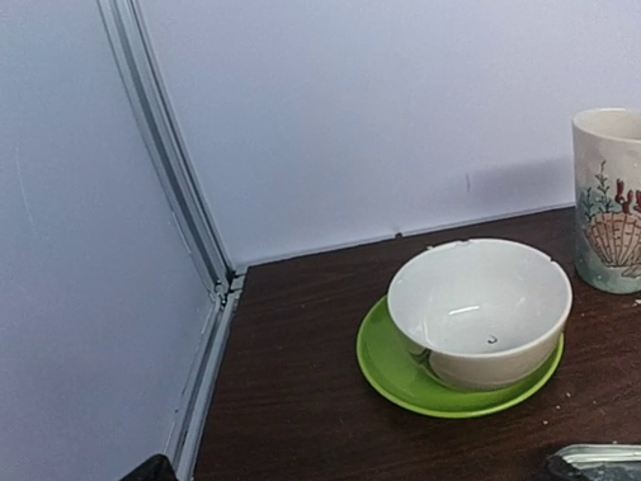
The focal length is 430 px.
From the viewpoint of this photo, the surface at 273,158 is forty-six centimetres away.
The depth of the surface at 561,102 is forty-one centimetres.
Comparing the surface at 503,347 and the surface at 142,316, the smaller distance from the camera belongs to the surface at 503,347.
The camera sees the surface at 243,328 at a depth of thirty-nine centimetres.
